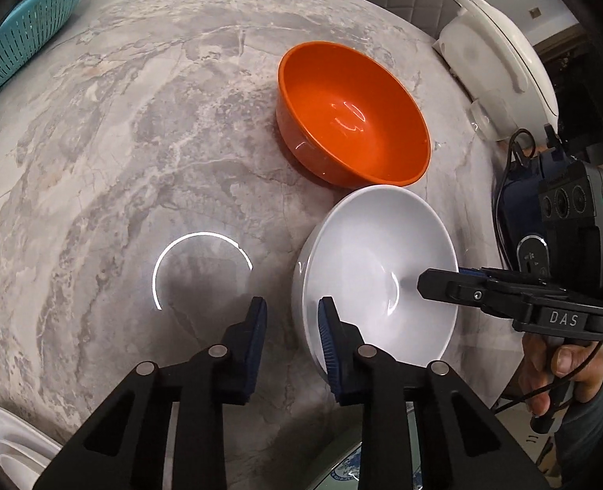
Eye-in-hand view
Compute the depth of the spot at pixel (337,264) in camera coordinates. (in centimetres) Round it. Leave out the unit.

14

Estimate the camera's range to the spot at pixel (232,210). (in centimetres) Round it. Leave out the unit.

13

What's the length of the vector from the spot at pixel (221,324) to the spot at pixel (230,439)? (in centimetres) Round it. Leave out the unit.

8

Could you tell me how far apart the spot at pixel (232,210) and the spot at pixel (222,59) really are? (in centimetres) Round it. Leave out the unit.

13

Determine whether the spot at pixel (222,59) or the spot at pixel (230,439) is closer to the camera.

spot at pixel (230,439)

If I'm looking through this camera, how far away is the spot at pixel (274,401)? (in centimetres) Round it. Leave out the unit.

13

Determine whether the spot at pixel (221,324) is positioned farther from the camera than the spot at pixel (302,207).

No.

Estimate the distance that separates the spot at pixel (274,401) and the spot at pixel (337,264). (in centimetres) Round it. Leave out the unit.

9

